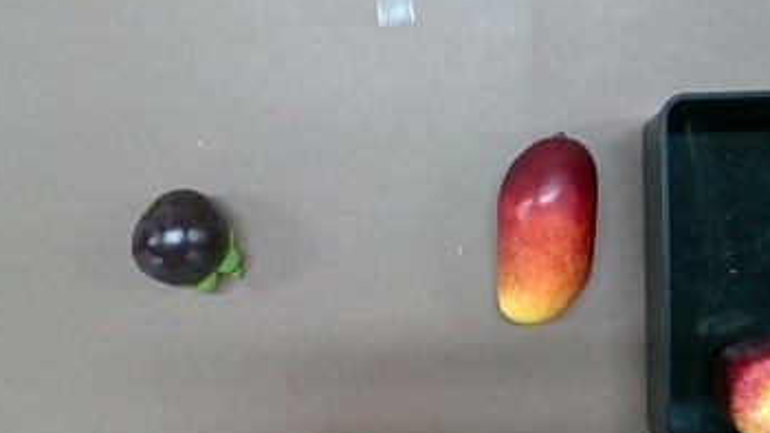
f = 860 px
grip width for the dark-red-and-yellow fruit at 546,229 - 6.0 centimetres
length of the dark-red-and-yellow fruit at 546,229 - 11.7 centimetres
depth to the dark-red-and-yellow fruit at 546,229 - 52.4 centimetres
the small pale square tag at 397,1 z distance from camera - 57.1 centimetres
